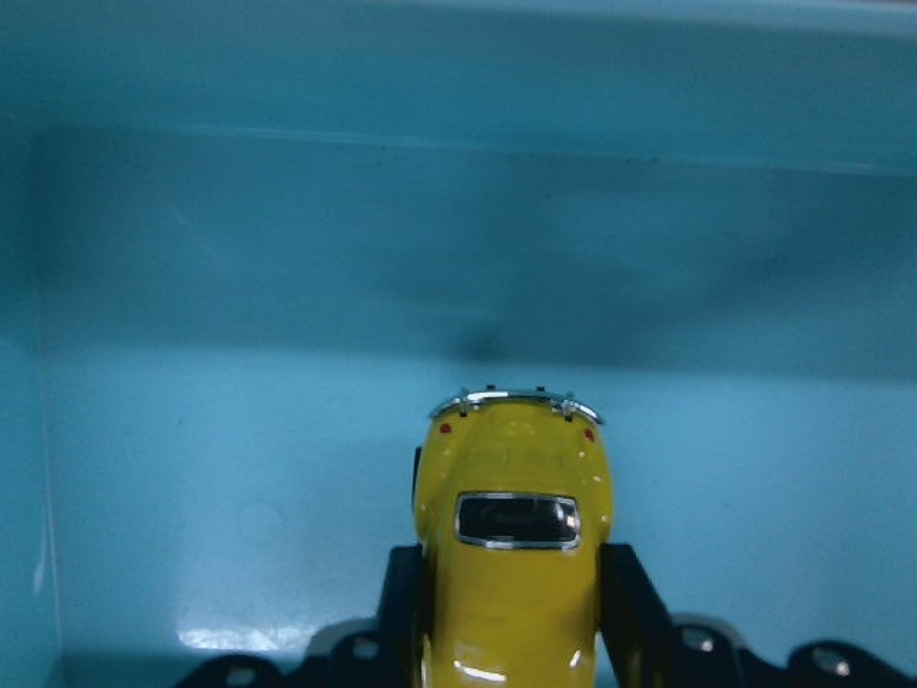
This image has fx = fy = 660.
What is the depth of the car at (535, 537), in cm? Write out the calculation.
Physical size ≈ 4.2 cm
Edge pixels: (419, 537), (608, 537)
Apparent size = 608 - 419 = 189 px
Depth = focal length × physical size / apparent size = 660 × 4.2 / 189 = 14.7 cm
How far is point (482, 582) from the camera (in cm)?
13.5
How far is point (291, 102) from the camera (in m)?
0.14
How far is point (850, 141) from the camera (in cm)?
15.0
